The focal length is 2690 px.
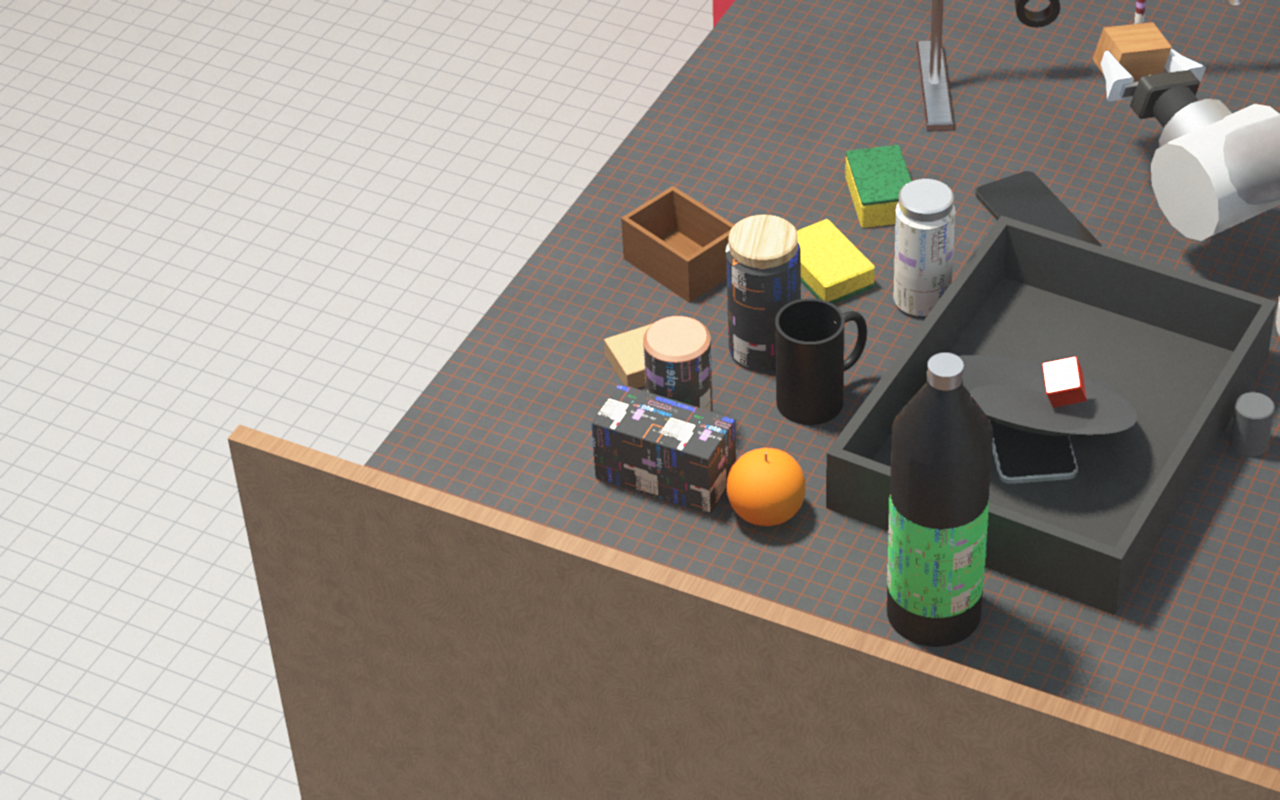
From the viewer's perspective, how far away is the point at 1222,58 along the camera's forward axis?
3.11 meters

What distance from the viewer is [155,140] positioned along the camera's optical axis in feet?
14.79

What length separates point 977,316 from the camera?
2795 mm

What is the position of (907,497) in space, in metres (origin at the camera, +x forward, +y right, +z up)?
(2.354, 0.235, -0.085)

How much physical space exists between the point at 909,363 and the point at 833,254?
226 millimetres

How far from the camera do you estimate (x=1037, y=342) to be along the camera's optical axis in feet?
9.06

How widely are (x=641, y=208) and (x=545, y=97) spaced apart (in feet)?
5.66

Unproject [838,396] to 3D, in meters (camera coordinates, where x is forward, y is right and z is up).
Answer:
(2.683, 0.198, 0.004)

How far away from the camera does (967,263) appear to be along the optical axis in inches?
108.15

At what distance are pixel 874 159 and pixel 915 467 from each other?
695 millimetres

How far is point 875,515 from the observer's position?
2.57 m

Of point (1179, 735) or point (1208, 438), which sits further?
point (1208, 438)

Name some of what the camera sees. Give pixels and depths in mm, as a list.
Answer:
- block (1064, 382): 2617 mm

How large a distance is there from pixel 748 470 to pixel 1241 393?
51.6 centimetres

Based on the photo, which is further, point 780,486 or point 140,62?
point 140,62

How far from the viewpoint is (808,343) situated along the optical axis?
261.7cm

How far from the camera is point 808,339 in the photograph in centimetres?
269.9
